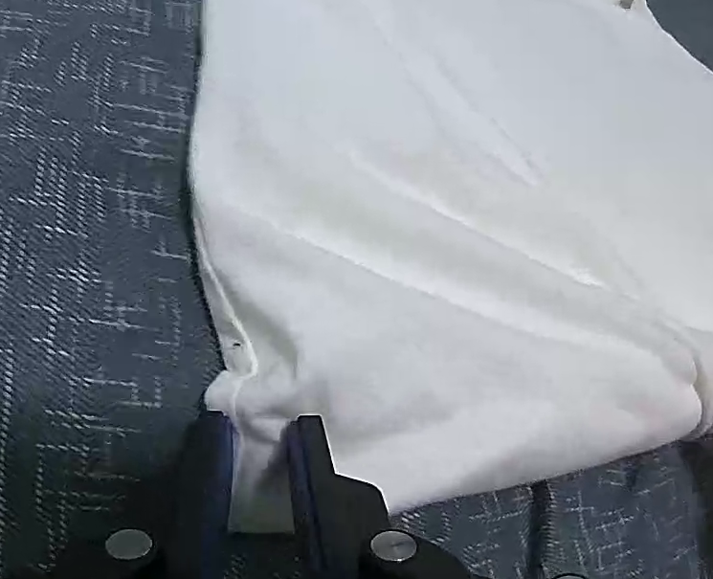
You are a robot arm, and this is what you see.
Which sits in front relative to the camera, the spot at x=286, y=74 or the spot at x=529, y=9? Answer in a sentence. Depth-wise, of the spot at x=286, y=74 and the spot at x=529, y=9, the nearer is the spot at x=286, y=74.
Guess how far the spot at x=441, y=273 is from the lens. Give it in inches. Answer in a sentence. By my estimate, the spot at x=441, y=273 is 6.1 inches from the camera.
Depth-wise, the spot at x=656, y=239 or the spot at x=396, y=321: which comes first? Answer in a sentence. Out of the spot at x=656, y=239 and the spot at x=396, y=321, closest to the camera is the spot at x=396, y=321.
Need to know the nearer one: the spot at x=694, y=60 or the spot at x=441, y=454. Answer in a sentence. Of the spot at x=694, y=60 and the spot at x=441, y=454, the camera is closer to the spot at x=441, y=454.
